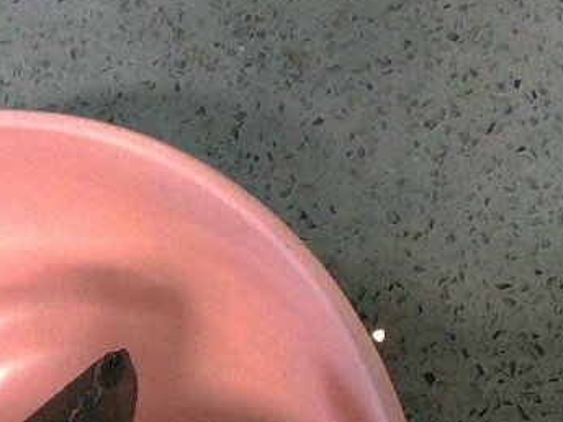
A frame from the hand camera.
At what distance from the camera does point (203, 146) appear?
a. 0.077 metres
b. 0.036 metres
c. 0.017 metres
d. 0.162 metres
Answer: d. 0.162 metres
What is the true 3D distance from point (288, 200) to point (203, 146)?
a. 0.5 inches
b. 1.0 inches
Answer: b. 1.0 inches
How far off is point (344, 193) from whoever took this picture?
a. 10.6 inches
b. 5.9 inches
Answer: b. 5.9 inches
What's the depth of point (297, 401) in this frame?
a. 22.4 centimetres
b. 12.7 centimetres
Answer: b. 12.7 centimetres
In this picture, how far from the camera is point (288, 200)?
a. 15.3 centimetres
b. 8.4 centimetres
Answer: a. 15.3 centimetres
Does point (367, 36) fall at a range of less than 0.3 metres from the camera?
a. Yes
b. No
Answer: a. Yes
